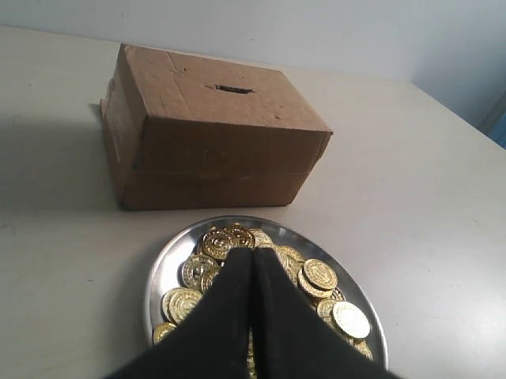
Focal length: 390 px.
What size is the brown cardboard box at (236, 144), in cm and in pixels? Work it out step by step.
Actual size ≈ 23.1 cm
Opposite edges: (103, 122), (318, 158)
Size in the image = √((318 − 103)² + (158 − 122)²) = 218 px
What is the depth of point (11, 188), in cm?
33.9
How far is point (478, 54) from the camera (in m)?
1.16
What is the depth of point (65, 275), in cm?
29.3
